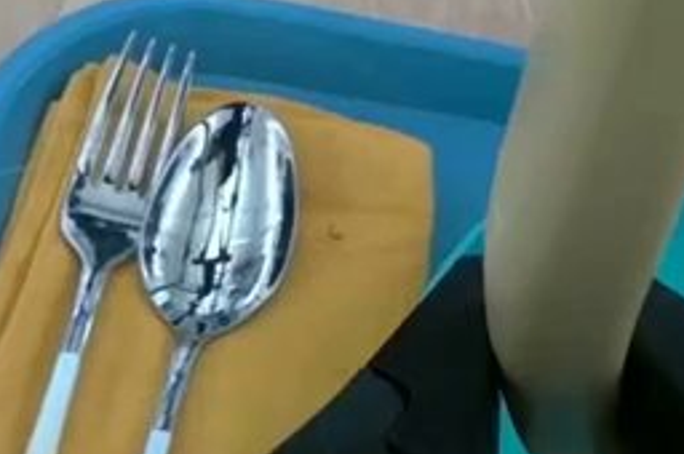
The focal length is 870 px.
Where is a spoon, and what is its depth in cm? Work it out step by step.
Location: (220, 214)
Edge pixels: (143, 273), (255, 310)
Apparent span = √((255 - 143)² + (310 - 273)²) = 118 px
Actual span ≈ 3.1 cm
Distance = focal length × actual span / apparent span = 870 × 3.1 / 118 = 22.9 cm
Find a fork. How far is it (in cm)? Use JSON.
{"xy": [108, 190], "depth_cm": 23.8}
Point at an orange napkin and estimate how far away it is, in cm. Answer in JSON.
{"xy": [279, 364], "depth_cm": 22.7}
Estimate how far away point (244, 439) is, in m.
0.214
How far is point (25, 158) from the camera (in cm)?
24.3
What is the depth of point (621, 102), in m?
0.067
